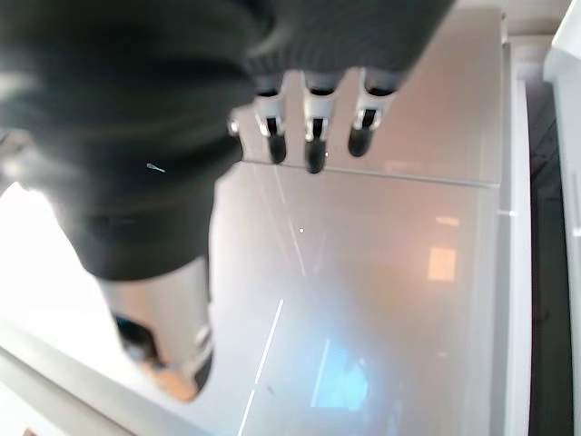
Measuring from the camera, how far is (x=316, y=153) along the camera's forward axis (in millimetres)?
189

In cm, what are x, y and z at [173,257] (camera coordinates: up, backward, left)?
(-0.6, -7.0, 2.5)

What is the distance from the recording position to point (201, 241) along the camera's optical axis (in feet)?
0.242

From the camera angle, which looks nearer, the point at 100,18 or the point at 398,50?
the point at 100,18

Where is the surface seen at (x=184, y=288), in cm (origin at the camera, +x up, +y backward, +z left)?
(-1.5, -7.6, 2.4)

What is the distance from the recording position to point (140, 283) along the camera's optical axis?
0.070 metres

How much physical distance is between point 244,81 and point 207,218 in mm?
33

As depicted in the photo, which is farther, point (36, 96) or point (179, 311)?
point (179, 311)

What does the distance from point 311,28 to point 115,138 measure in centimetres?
5.0

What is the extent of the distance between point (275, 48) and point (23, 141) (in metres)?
0.056

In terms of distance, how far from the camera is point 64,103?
49 millimetres

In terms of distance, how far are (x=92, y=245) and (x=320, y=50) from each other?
7.2 cm

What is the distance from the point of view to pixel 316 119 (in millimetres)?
169

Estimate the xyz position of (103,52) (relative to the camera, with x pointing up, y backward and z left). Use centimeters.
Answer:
(2.9, -4.6, 2.7)

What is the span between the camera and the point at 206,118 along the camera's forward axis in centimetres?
6.0

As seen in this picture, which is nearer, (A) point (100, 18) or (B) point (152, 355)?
(A) point (100, 18)

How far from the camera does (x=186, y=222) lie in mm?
68

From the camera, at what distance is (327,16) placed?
0.214 feet

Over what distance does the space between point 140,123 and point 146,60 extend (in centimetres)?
1.1

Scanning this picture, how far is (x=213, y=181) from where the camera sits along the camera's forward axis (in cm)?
6.8

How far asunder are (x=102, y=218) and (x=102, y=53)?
0.031 m
